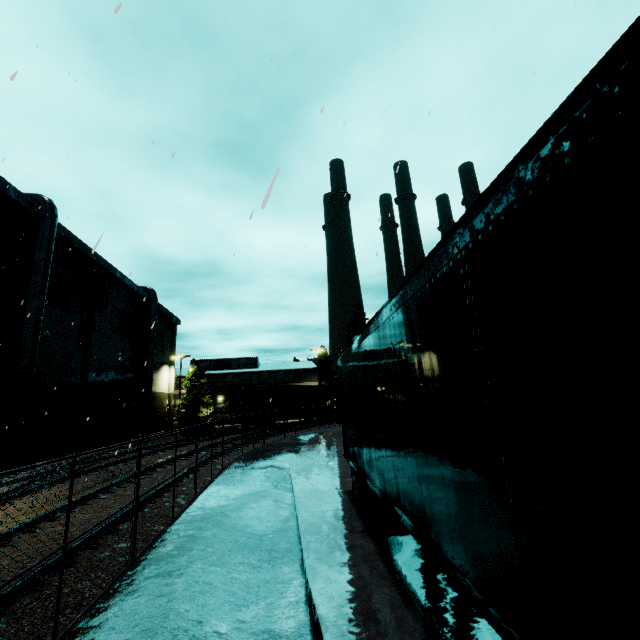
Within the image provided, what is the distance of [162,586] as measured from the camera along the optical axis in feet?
16.3

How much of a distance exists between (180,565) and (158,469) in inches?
382

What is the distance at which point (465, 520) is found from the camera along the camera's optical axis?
255 centimetres

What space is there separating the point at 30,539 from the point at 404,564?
25.6ft

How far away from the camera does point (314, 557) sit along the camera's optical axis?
525cm

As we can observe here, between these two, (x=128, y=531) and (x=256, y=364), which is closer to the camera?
(x=128, y=531)

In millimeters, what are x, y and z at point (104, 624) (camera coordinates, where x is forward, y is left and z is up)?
(4160, 2802, -3959)

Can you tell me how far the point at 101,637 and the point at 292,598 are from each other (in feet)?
8.28

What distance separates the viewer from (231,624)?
4398mm

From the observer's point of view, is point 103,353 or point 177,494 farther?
point 103,353

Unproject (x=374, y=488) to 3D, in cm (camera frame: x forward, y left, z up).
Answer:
(552, -94, -290)

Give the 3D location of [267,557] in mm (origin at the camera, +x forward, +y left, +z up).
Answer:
(6363, 1044, -4723)

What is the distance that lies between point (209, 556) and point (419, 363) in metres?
5.70

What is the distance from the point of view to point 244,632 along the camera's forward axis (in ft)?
14.1

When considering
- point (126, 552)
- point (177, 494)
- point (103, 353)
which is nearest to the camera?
point (126, 552)

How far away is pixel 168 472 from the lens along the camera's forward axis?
13289 mm

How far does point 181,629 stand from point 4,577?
3618 millimetres

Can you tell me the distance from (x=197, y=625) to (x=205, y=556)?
1.84m

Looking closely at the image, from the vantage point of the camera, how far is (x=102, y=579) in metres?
5.12

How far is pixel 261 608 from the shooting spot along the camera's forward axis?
4.79 m

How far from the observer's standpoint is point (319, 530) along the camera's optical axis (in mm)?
6324

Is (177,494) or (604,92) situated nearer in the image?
(604,92)

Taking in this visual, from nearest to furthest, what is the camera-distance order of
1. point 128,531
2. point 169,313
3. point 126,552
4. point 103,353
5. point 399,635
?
point 399,635
point 126,552
point 128,531
point 103,353
point 169,313
